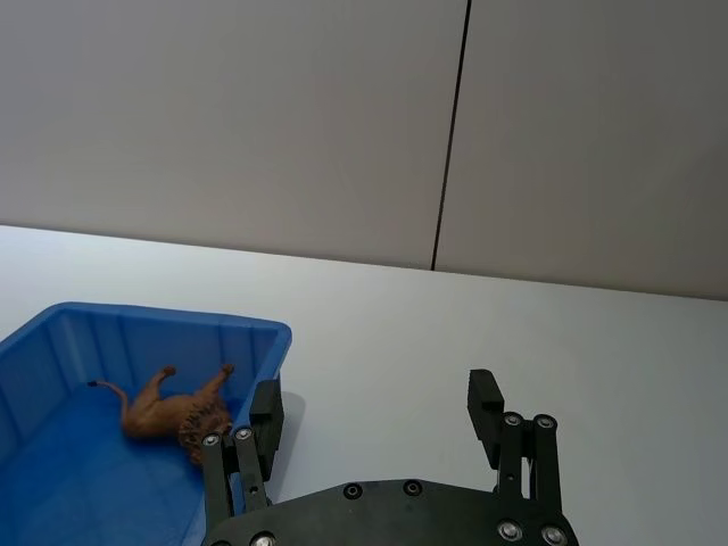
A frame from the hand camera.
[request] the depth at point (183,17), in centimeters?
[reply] 47.8
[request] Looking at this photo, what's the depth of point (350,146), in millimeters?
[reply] 516
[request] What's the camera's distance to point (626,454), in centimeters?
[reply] 32.8
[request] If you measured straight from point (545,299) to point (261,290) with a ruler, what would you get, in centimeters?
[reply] 32.4
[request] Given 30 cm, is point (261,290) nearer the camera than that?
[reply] no
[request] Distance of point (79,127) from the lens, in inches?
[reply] 21.6
